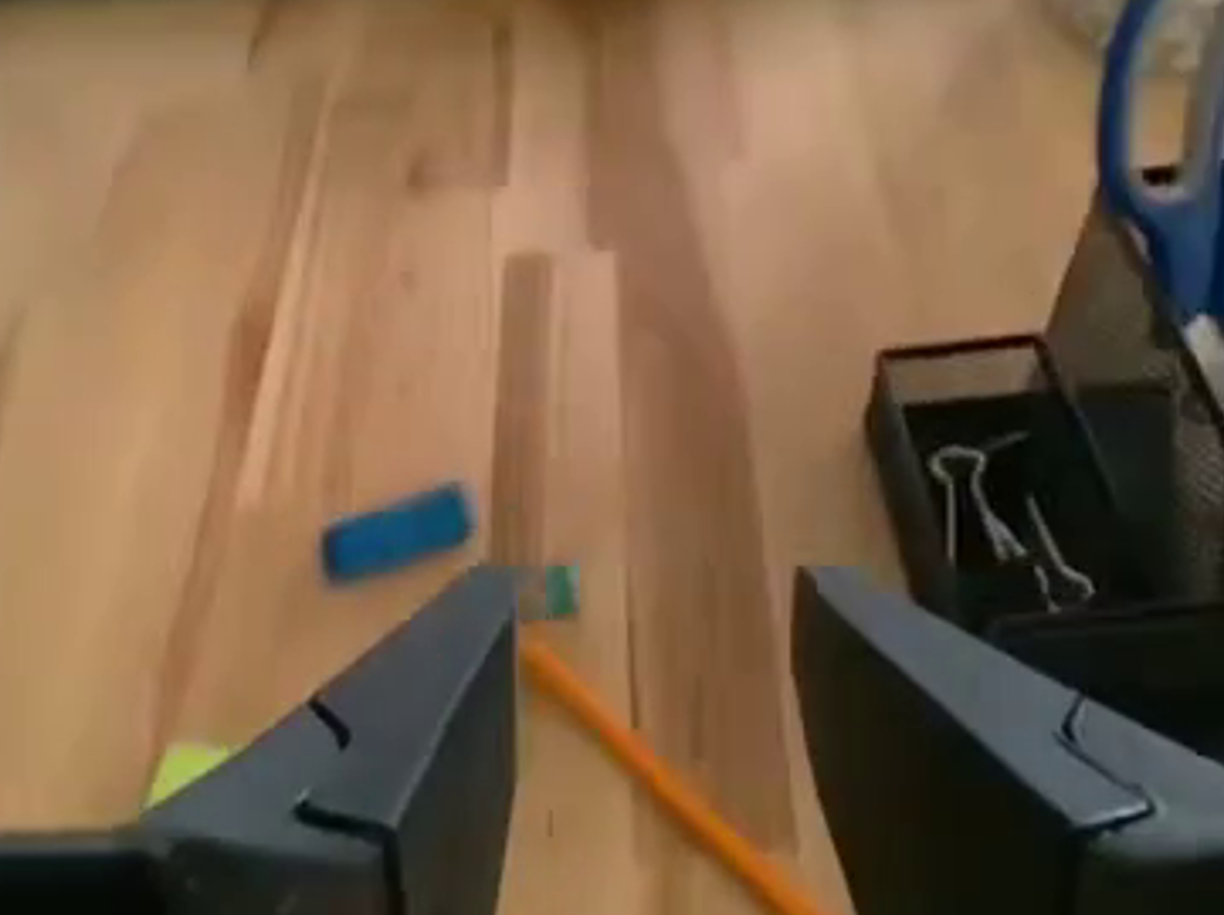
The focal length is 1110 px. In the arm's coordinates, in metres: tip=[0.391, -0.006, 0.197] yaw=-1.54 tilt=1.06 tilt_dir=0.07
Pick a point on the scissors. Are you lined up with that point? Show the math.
Scissors: at (1218, 218)
Where the gripper would land, going straight down: below the picture
Offset right in the picture: about 0.143 m
Offset up in the picture: about 0.156 m
Picture right, in the arm's axes = (cos(yaw), sin(yaw)) = (cos(-1.54), sin(-1.54)) = (0.031, -1.000)
Picture up, in the arm's axes = (-sin(yaw), cos(yaw)) = (1.000, 0.031)
Move = offset right * picture right + offset up * picture up = 0.143 * (0.031, -1.000) + 0.156 * (1.000, 0.031) = (0.160, -0.138) m
New position = tip + move = (0.391, -0.006) + (0.160, -0.138) = (0.551, -0.144) m
Distance to move = sqrt(0.160^2 + (-0.138)^2) = 0.211 m
Lined up (within 0.02 m)? 0.211 >= 0.02, so no
